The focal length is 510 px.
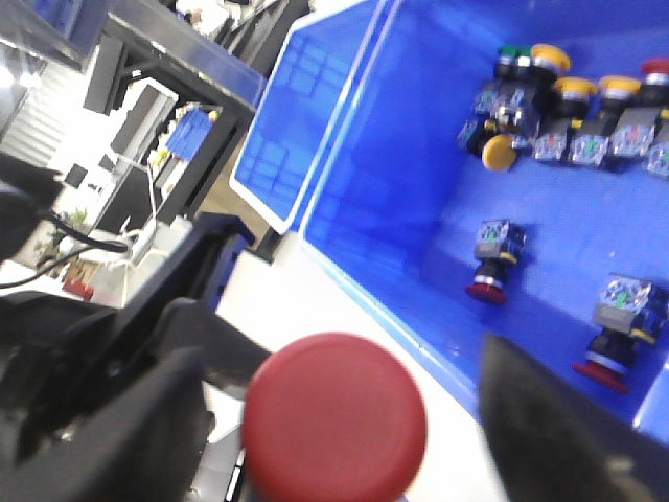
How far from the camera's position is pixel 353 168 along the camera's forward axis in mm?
567

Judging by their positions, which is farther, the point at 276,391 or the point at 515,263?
the point at 515,263

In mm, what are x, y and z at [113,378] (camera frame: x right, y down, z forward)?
(-68, 43, 162)

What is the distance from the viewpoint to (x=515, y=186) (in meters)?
0.529

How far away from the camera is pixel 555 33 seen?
1.721 feet

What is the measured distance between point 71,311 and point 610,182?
420 millimetres

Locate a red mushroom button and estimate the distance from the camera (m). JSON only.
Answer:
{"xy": [335, 417], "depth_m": 0.100}

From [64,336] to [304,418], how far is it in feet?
0.319

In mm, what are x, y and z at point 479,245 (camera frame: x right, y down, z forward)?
(145, 6, 504)

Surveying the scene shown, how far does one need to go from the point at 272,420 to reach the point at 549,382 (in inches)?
2.03

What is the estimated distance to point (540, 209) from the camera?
0.493 meters

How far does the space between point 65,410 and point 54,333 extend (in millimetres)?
25

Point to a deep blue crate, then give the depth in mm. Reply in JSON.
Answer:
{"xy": [355, 157], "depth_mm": 564}

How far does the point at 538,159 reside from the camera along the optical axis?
0.488 metres

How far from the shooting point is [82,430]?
81mm

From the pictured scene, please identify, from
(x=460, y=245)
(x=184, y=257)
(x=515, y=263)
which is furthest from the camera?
(x=460, y=245)

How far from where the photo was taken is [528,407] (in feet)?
0.308

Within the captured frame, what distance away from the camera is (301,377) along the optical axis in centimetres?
10.5

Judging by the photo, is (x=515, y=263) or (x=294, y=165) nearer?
(x=515, y=263)
